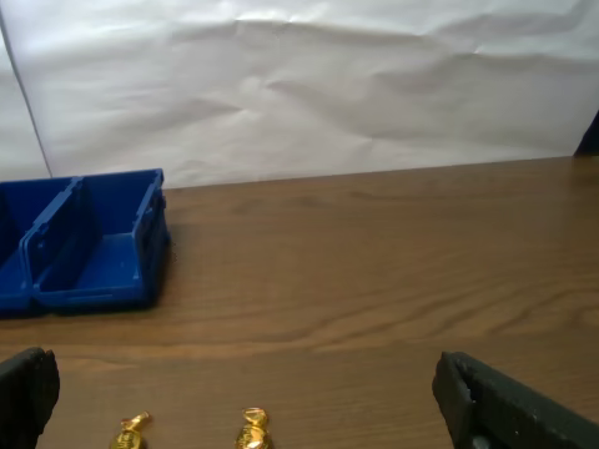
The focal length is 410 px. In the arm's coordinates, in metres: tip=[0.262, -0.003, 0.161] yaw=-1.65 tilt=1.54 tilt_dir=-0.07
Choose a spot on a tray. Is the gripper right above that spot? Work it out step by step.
Tray: pixel (102, 270)
Where the gripper would land: below the image
Gap right in the image ≈ -0.178 m
Gap up in the image ≈ 0.283 m
Image right, in the arm's axes = (cos(yaw), sin(yaw)) = (cos(-1.65), sin(-1.65)) = (-0.079, -0.997)
Image up, in the arm's axes = (-sin(yaw), cos(yaw)) = (0.997, -0.079)
Move = gap right × image right + gap up × image up = -0.178 × (-0.079, -0.997) + 0.283 × (0.997, -0.079) = (0.296, 0.155) m
New position = tip + move = (0.262, -0.003) + (0.296, 0.155) = (0.558, 0.152) m
Distance to move = √(0.296² + 0.155²) = 0.334 m
Lined up (within 0.02 m)? 0.334 ≥ 0.02, so no
